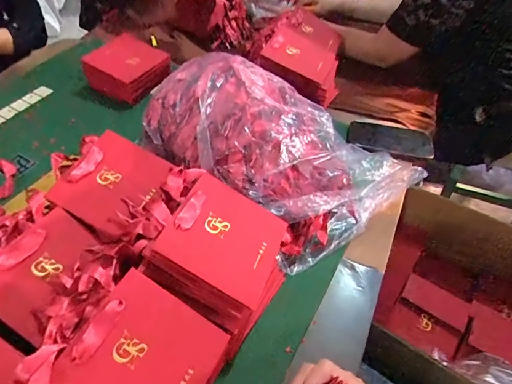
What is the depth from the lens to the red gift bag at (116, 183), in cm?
51.3
